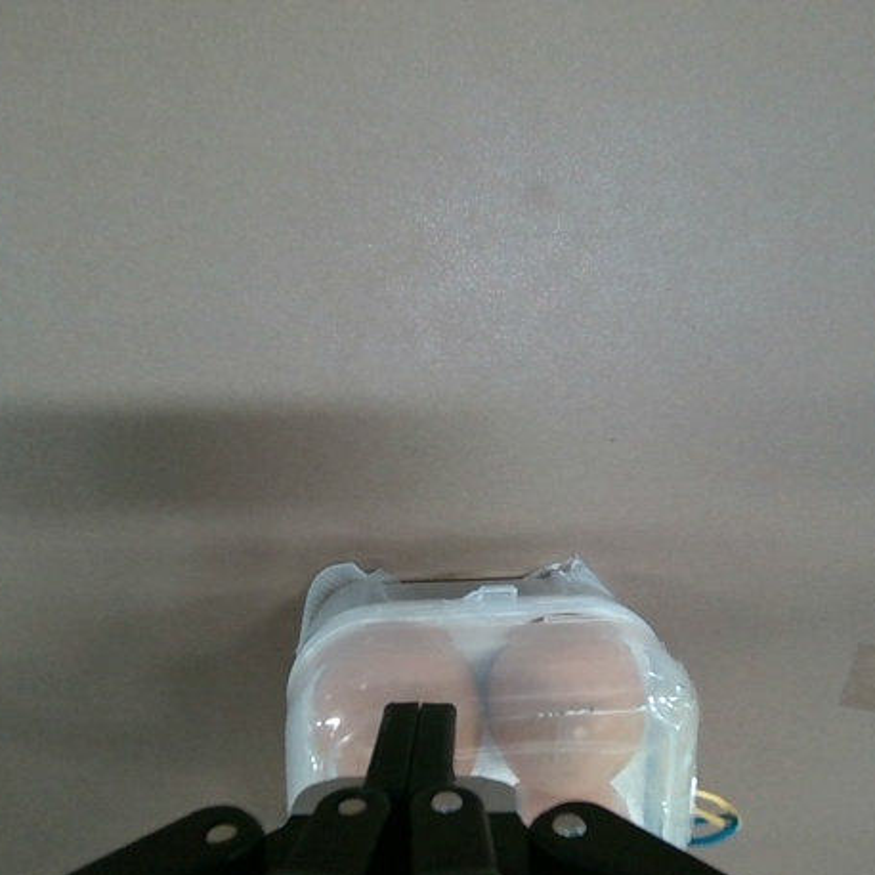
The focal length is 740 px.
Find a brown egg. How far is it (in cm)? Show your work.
Location: (390, 663)
Opposite edges: (314, 699), (480, 699)
Span in pixels = 480 - 314 = 166 px
Physical span ≈ 4.0 cm
Distance = focal length * physical span / span in pixels = 740 * 4.0 / 166 = 17.8 cm
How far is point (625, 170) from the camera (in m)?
0.215
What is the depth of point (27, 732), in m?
0.215
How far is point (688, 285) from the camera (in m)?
0.223
